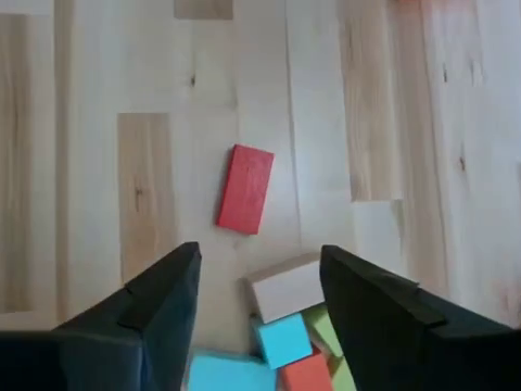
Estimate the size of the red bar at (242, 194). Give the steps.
True span ≈ 6.2 cm
Edge pixels: (235, 231), (253, 147)
Span in pixels = √((253 - 235)² + (231 - 147)²) = 86 px
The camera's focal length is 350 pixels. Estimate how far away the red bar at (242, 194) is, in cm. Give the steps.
Depth = focal length × true span / span in pixels = 350 × 6.2 / 86 = 25.2 cm
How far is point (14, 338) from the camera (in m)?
0.034
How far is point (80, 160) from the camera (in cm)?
25.1
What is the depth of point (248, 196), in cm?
25.3
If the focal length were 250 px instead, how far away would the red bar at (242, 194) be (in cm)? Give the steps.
Depth = focal length × true span / span in pixels = 250 × 6.2 / 86 = 18.0 cm
